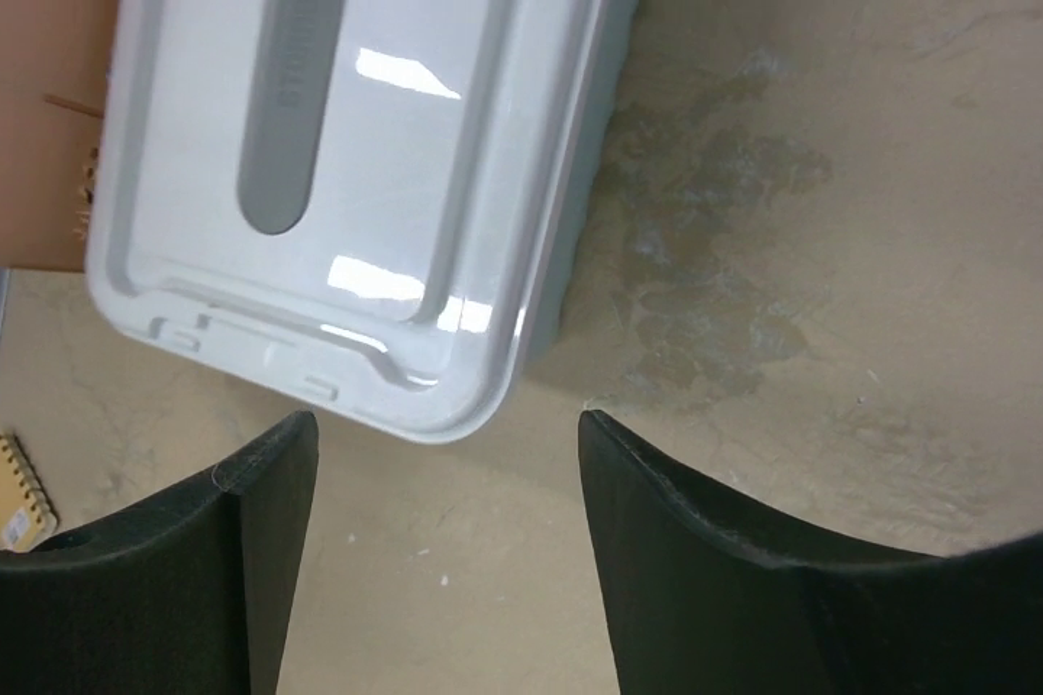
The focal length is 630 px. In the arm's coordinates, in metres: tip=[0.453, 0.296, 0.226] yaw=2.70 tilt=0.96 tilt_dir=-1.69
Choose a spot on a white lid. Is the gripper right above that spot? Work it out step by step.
White lid: at (362, 310)
Where the gripper would land: (614, 382)
Error right in the picture ≈ -0.061 m
Error up in the picture ≈ 0.032 m
Picture right, in the arm's axes = (cos(yaw), sin(yaw)) = (cos(2.70), sin(2.70)) = (-0.904, 0.427)
Picture up, in the arm's axes = (-sin(yaw), cos(yaw)) = (-0.427, -0.904)
Move = error right × picture right + error up × picture up = -0.061 × (-0.904, 0.427) + 0.032 × (-0.427, -0.904) = (0.041, -0.055) m
Goal = tip + move = (0.453, 0.296) + (0.041, -0.055) = (0.494, 0.241) m
Length of the move = √(0.041² + (-0.055)²) = 0.069 m
Lined up (within 0.02 m)? 0.069 ≥ 0.02, so no
